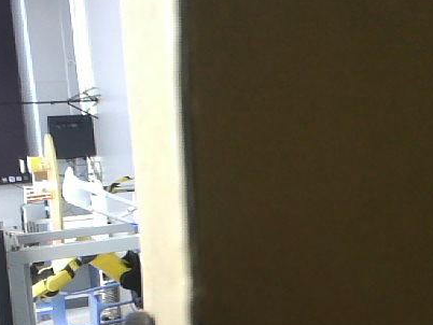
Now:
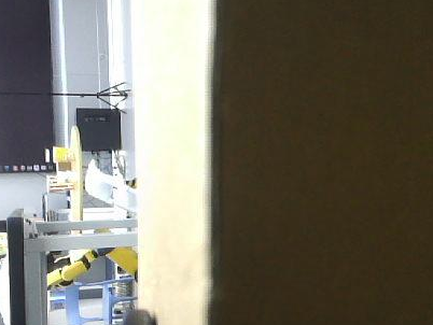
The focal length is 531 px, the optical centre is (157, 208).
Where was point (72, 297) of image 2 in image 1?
[59, 307]
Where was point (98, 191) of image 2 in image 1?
[77, 198]
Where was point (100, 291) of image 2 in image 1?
[86, 299]
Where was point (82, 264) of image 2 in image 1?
[66, 273]
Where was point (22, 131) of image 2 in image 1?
out of view
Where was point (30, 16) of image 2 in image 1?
out of view
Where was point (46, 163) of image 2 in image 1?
[22, 173]
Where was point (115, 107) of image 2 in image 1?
[87, 112]
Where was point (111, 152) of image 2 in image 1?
[86, 158]
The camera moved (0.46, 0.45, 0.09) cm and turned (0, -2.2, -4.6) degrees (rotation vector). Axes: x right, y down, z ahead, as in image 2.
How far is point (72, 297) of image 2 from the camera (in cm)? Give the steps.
Same point in image 1: (59, 307)
Lens distortion: small
With the camera's turn undone = (59, 307) rotated by (0, 2.2, 4.6) degrees = (72, 299)
Disparity in y = 299 - 297 = 2 px, too small to triangulate
Depth by eye ≈ 398.7 cm
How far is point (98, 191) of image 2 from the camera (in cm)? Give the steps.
Same point in image 1: (77, 198)
Lens distortion: small
With the camera's turn undone = (77, 198) rotated by (0, 2.2, 4.6) degrees = (99, 193)
Disparity in y = 193 - 191 = 2 px, too small to triangulate
Depth by eye ≈ 250.2 cm
